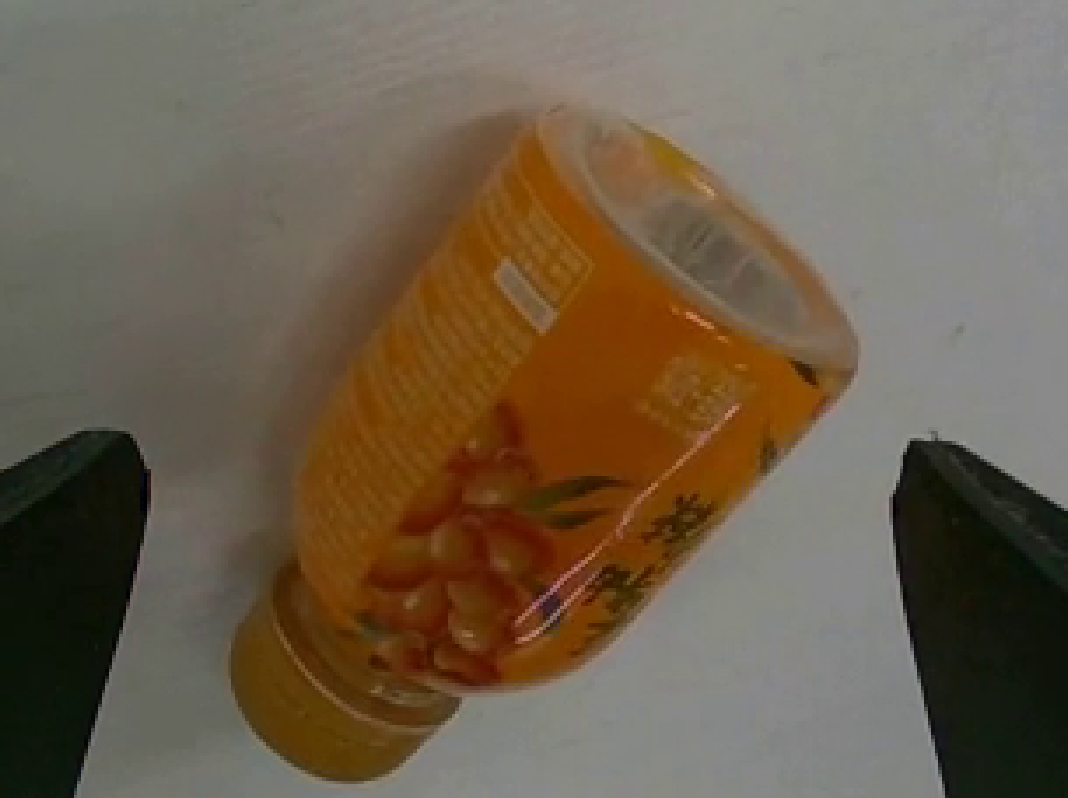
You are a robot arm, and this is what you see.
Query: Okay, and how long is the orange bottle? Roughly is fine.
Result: About 12 cm
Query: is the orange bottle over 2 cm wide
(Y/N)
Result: Y
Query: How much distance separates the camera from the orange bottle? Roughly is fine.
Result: About 19 cm
